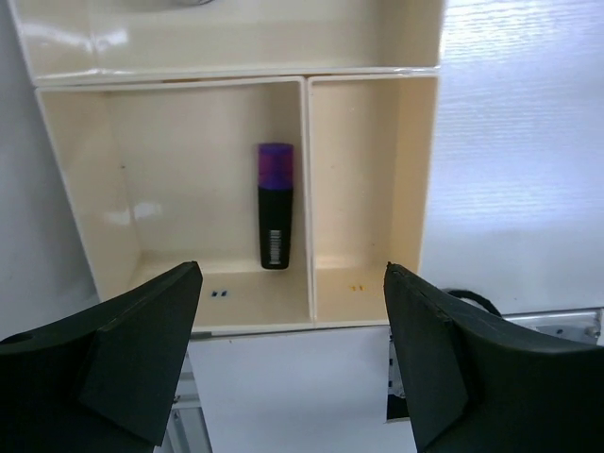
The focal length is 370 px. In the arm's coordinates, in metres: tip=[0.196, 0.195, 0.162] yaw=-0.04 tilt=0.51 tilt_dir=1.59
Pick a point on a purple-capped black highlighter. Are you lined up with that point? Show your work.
Purple-capped black highlighter: at (276, 156)
Spot straight below the gripper: (298, 206)
Gap right in the picture ≈ -0.019 m
Gap up in the picture ≈ 0.023 m
Picture right, in the arm's axes = (cos(yaw), sin(yaw)) = (cos(-0.04), sin(-0.04)) = (0.999, -0.040)
Picture up, in the arm's axes = (-sin(yaw), cos(yaw)) = (0.040, 0.999)
Move = gap right × picture right + gap up × picture up = -0.019 × (0.999, -0.040) + 0.023 × (0.040, 0.999) = (-0.018, 0.024) m
New position = tip + move = (0.196, 0.195) + (-0.018, 0.024) = (0.178, 0.219) m
Length of the move = √((-0.018)² + 0.024²) = 0.030 m
Lined up (within 0.02 m)? 0.030 ≥ 0.02, so no
